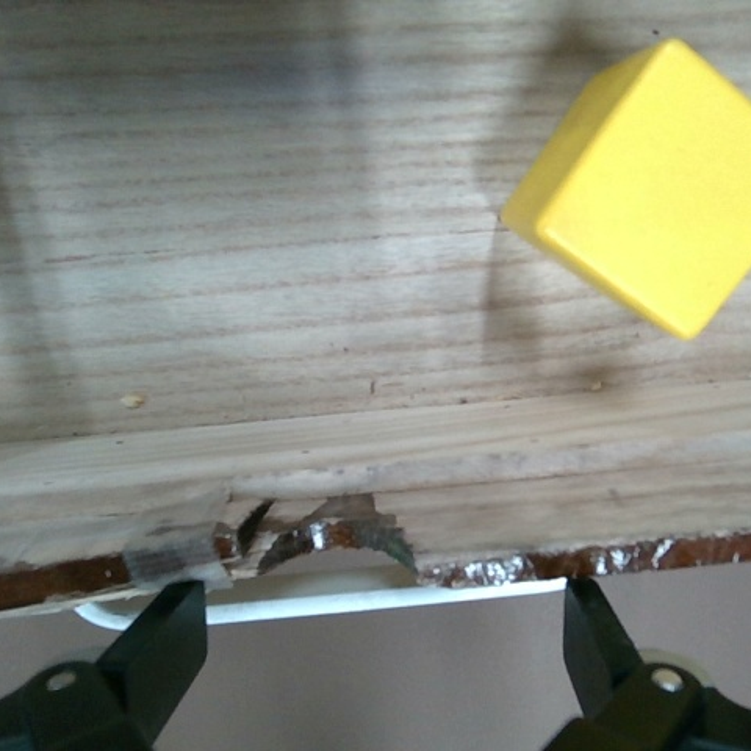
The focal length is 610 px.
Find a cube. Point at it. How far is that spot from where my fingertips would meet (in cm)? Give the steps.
Where the fingertips would meet: at (386, 611), depth ≈ 16.4 cm
Cube: at (667, 185), depth ≈ 13.4 cm
Ahead = object depth - fingertip depth = 13.4 - 16.4 = -3.0 cm
Right of the fingertips ≈ 6.4 cm
Down from the fingertips ≈ -10.6 cm
Distance = sqrt(ahead^2 + right^2 + down^2) = sqrt((-3.0)^2 + 6.4^2 + (-10.6)^2) = 12.7 cm
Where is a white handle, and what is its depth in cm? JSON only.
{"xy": [357, 596], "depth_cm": 18.3}
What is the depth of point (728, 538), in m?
0.140
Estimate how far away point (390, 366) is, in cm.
19.4
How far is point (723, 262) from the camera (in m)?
0.139
